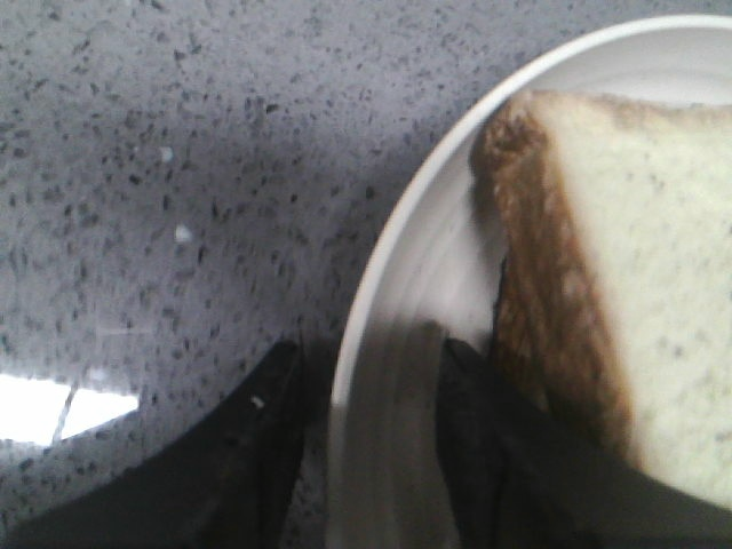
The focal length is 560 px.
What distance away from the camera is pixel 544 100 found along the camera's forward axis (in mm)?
112

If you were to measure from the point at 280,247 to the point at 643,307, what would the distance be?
7.4 cm

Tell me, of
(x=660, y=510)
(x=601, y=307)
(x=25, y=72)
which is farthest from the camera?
(x=25, y=72)

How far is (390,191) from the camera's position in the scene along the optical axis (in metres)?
0.135

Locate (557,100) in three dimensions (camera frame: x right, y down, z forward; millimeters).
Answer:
(38, -30, 112)

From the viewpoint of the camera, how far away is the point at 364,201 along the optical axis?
0.436 ft

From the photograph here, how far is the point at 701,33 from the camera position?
13.3 centimetres

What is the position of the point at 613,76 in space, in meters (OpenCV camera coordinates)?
(0.058, -0.041, 0.134)

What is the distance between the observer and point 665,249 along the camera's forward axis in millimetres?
104

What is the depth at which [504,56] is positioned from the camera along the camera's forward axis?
0.147 metres

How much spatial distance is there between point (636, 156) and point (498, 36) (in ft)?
0.179

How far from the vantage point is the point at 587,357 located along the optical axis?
3.80 inches

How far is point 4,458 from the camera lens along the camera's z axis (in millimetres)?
109

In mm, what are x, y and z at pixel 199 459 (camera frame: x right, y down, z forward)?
(-22, 27, 74)

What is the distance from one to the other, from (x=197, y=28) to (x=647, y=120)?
0.100 meters

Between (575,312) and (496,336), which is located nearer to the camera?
(575,312)

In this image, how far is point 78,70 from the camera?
12.0 cm

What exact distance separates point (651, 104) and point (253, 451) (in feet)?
0.341

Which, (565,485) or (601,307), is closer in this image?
(565,485)

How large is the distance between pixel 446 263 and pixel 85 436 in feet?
0.274

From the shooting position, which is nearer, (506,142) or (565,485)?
(565,485)

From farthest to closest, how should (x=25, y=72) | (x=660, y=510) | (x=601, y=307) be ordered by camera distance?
(x=25, y=72), (x=601, y=307), (x=660, y=510)

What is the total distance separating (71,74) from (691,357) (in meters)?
0.133
